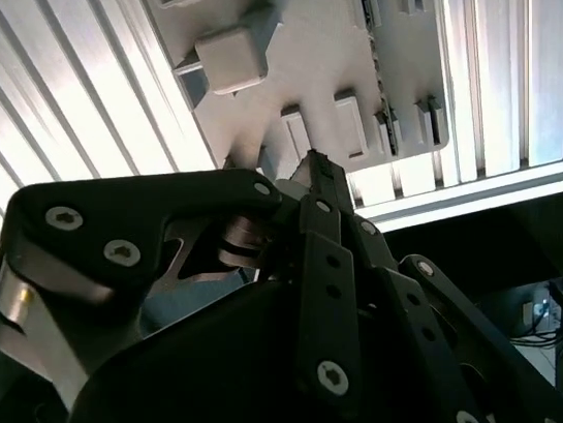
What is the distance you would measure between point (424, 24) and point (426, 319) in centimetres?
28.7

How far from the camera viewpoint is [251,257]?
0.379 ft

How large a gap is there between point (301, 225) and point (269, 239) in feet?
0.038

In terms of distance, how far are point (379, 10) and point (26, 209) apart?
302 millimetres

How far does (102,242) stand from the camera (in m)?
0.076

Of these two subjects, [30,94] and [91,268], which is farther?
[30,94]

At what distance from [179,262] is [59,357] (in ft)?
0.125

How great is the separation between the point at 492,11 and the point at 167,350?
0.349 m

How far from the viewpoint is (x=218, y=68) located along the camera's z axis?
20.0 cm

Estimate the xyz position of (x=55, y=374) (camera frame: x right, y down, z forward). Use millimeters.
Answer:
(-40, 29, 73)

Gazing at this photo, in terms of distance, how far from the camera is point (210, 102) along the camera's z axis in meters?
0.351

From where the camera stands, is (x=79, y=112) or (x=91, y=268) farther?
(x=79, y=112)

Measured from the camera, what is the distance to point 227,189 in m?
0.108

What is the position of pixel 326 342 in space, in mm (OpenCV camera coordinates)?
(8, 23, 73)

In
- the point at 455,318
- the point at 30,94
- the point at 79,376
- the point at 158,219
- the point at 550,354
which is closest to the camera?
the point at 79,376

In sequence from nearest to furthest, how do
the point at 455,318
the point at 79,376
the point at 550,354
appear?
the point at 79,376 → the point at 455,318 → the point at 550,354

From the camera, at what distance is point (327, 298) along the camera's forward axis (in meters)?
0.083

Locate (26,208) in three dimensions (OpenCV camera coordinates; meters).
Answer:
(-0.046, -0.001, 0.074)

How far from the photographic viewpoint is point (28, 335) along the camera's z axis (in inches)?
3.10

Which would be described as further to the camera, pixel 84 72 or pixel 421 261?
pixel 84 72

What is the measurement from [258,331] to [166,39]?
30.7 centimetres

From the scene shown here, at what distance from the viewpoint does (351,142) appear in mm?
356

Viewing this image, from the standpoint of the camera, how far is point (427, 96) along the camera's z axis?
34.0 centimetres
